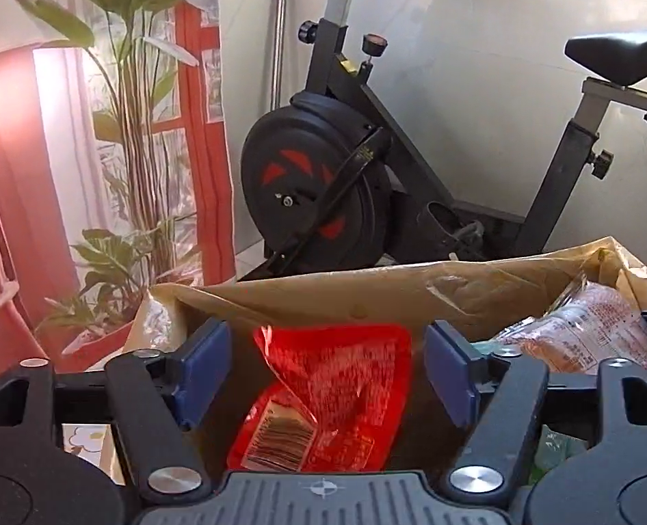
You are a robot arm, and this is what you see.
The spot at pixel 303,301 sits 29 cm from the camera.
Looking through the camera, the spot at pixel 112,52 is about 72 cm away.
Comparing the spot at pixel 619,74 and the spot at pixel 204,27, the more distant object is the spot at pixel 204,27.
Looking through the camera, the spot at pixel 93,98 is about 73 cm away.
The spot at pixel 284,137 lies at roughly 124 cm from the camera.
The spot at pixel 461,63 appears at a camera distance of 117 cm.
